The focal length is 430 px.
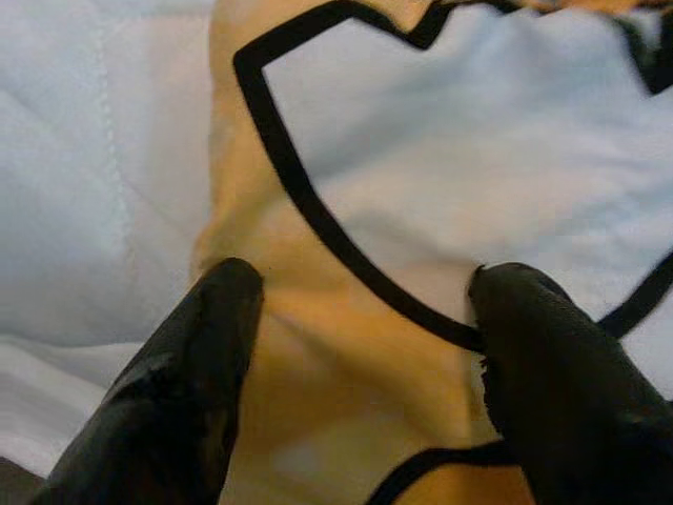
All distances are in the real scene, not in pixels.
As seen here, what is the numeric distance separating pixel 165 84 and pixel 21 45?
36mm

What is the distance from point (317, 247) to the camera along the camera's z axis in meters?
0.10

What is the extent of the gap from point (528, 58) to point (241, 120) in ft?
0.22

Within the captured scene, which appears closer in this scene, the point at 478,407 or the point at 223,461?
the point at 223,461

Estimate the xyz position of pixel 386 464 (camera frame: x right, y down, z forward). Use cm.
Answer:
(1.3, 5.4, 10.6)

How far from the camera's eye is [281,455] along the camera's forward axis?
10.5 centimetres

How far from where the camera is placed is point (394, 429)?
0.346 feet

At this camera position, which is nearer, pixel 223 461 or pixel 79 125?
pixel 223 461

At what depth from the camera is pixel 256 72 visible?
9.9 cm

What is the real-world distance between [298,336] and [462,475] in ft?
0.17

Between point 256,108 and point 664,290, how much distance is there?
10.9 cm

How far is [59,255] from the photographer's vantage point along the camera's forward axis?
0.12 meters

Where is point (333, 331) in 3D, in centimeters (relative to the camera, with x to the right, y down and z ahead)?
(0.0, 2.0, 10.3)

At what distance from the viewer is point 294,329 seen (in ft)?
0.34

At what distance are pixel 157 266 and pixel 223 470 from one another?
0.06 meters

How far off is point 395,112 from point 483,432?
80 millimetres

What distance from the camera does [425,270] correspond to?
0.343 ft

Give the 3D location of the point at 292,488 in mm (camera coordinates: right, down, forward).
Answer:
(-11, 60, 105)

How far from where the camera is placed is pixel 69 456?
56 millimetres

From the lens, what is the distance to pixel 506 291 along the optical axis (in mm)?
90

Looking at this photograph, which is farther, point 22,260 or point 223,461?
point 22,260
